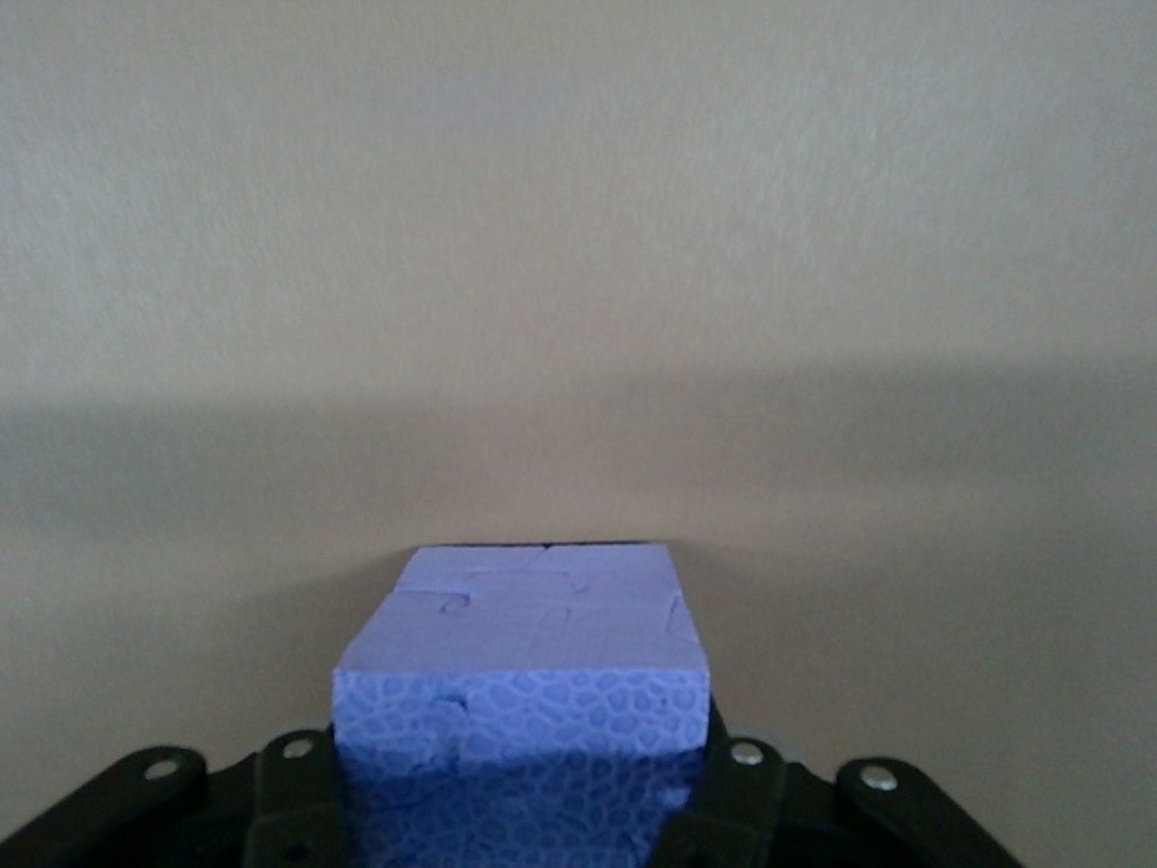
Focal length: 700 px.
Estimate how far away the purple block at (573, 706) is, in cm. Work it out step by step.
Actual size ≈ 5.7 cm
Endpoints: (335, 706), (707, 706)
Apparent size = 707 - 335 = 372 px
Distance = focal length × actual size / apparent size = 700 × 5.7 / 372 = 10.7 cm
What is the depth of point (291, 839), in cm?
8.5
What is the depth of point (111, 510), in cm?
16.3
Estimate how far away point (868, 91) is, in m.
0.159
